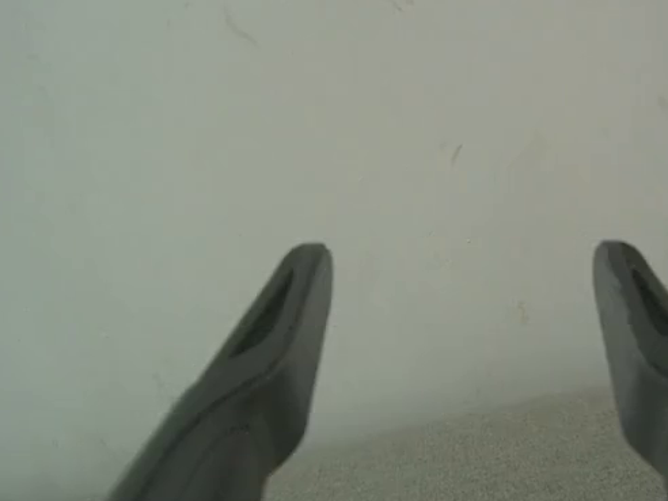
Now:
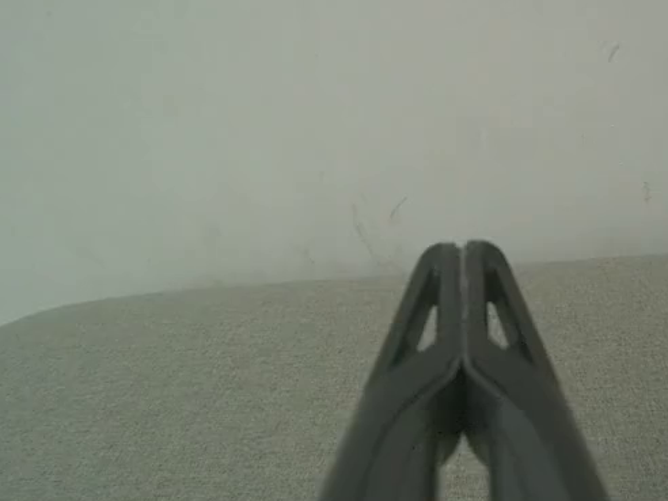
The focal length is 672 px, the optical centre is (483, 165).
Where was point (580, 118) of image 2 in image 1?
[427, 239]
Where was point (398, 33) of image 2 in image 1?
[181, 160]
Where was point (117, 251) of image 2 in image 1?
out of view
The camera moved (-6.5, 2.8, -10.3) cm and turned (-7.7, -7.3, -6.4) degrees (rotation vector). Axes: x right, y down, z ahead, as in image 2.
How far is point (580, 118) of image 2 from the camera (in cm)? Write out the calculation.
In image 1: (427, 239)
Lens distortion: small
Without the rotation = (427, 239) rotated by (7.7, 7.3, 6.4) degrees = (510, 146)
Parallax in x = 510 - 580 = -70 px
Pixels from centre = 510 - 483 = 27 px
Depth = (focal length × move right - pixels from centre × move ahead) / parallax = (672 × (-6.5) - 27 × (-10.3)) / (-70) = (-4368 - (-278.1)) / (-70) = -4089.9 / (-70) = 58.4 cm
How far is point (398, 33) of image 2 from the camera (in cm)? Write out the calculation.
In image 1: (181, 160)
Lens distortion: small
Without the rotation = (181, 160) rotated by (7.7, 7.3, 6.4) degrees = (283, 43)
Parallax in x = 283 - 398 = -115 px
Pixels from centre = 283 - 483 = -200 px
Depth = (focal length × move right - pixels from centre × move ahead) / parallax = (672 × (-6.5) - (-200) × (-10.3)) / (-115) = (-4368 - 2060) / (-115) = -6428 / (-115) = 55.9 cm
